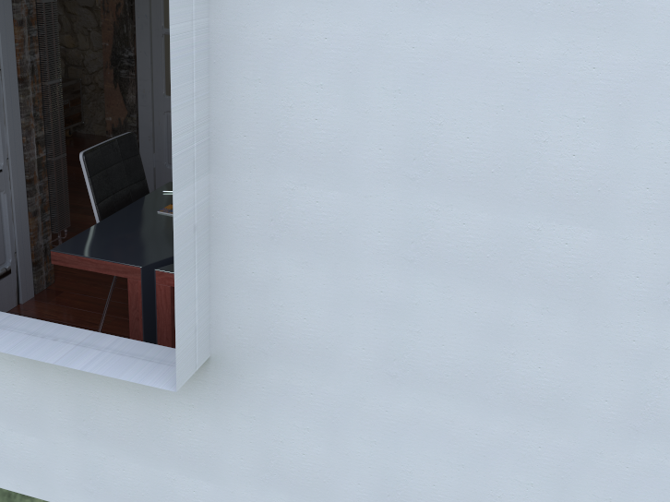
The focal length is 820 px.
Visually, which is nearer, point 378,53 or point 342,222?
point 378,53

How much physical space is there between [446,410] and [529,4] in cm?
110

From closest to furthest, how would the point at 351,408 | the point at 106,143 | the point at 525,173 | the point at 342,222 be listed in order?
the point at 525,173
the point at 342,222
the point at 351,408
the point at 106,143

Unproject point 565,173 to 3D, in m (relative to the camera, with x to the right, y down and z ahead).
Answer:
(0.55, -0.19, 1.94)

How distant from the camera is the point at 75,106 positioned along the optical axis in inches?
274

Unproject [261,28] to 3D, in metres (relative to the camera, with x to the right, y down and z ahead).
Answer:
(-0.19, -0.57, 2.04)

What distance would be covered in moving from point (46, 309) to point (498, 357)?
272cm

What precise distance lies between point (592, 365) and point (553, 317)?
16 centimetres

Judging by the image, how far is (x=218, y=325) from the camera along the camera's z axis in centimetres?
241

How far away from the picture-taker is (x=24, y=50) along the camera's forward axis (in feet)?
12.6

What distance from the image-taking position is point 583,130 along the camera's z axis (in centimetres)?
189

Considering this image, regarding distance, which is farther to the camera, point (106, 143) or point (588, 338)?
point (106, 143)

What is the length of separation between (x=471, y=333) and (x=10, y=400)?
1589mm

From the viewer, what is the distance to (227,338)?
242cm

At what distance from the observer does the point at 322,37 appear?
2002 millimetres

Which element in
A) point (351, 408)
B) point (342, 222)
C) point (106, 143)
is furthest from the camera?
point (106, 143)

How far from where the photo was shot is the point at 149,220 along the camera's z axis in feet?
11.6

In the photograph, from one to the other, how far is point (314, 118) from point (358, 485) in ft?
3.61

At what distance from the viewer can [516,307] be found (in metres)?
2.10

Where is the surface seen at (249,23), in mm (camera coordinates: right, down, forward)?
(-218, -580, 2047)

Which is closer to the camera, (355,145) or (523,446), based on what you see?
(355,145)

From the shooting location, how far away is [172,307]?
3.11 metres

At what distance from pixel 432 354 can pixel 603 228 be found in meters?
0.57
